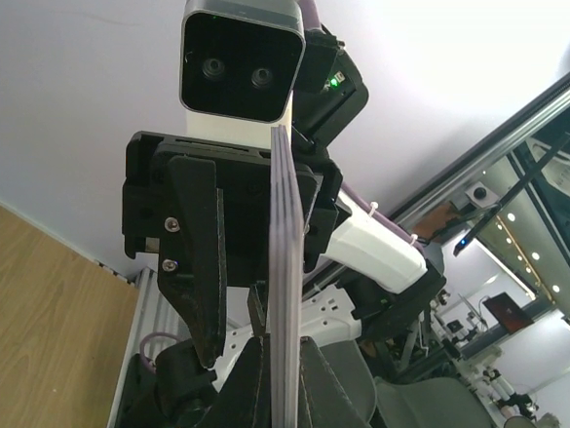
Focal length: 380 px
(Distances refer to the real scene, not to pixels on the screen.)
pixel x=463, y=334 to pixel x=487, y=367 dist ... 1.0 ft
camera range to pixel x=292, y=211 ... 0.2 ft
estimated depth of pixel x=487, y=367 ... 10.3 ft
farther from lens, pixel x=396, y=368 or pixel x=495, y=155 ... pixel x=396, y=368
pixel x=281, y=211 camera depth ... 0.2 ft
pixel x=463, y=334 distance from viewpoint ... 10.9 ft
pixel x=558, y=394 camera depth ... 10.4 ft
